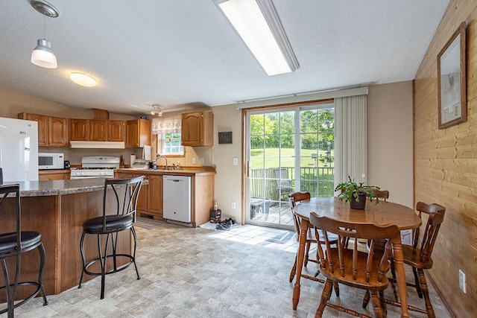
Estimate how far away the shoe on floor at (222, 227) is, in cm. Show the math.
Edges: (215, 226), (230, 227)
Physical size ≈ 25.9 cm
Apparent size = √((230 − 215)² + (227 − 226)²) = 15 px
Focal length ≈ 220 px
Distance = focal length × physical size / apparent size = 220 × 25.9 / 15 = 379.9 cm
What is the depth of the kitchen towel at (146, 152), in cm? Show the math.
Edges: (146, 145), (146, 160)
Physical size ≈ 35.4 cm
Apparent size = 160 − 145 = 15 px
Distance = focal length × physical size / apparent size = 220 × 35.4 / 15 = 519.2 cm
